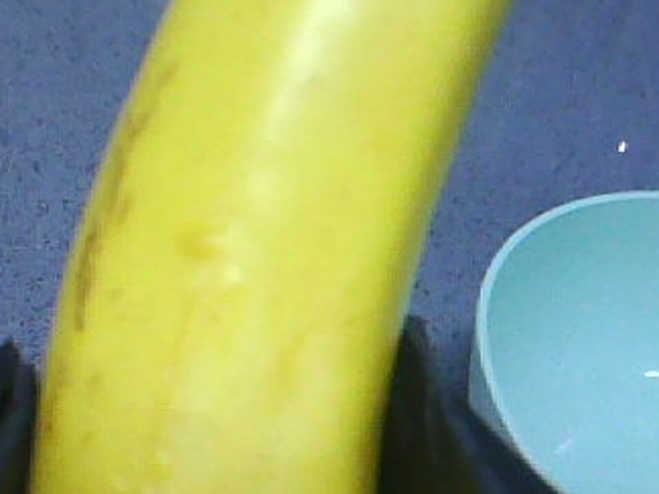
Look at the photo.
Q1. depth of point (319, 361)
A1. Estimated at 9.8 cm.

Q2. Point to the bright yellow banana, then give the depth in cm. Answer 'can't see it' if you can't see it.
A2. (264, 276), 9.6 cm

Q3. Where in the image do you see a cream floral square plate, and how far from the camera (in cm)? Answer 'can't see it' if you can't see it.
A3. can't see it

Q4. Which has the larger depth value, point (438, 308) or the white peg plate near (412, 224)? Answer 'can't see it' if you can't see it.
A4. can't see it

